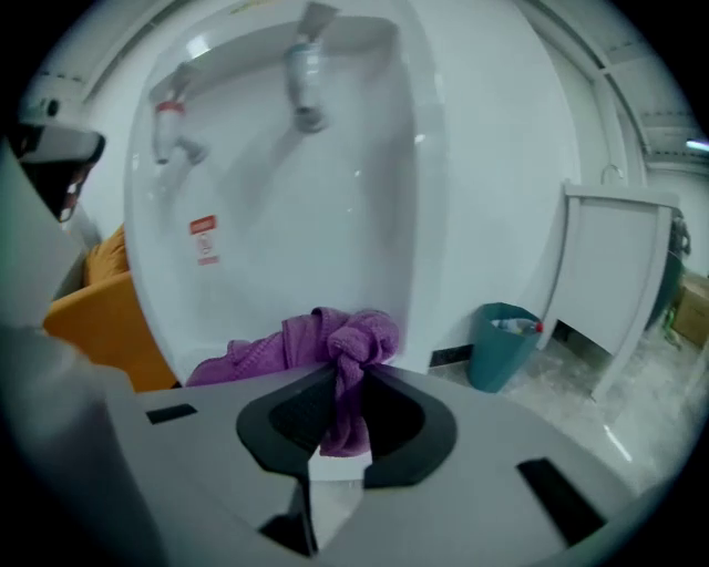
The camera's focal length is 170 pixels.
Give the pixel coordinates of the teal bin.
x=504, y=343
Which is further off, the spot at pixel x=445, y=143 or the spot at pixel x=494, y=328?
spot at pixel x=494, y=328
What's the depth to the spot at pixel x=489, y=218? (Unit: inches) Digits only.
17.8
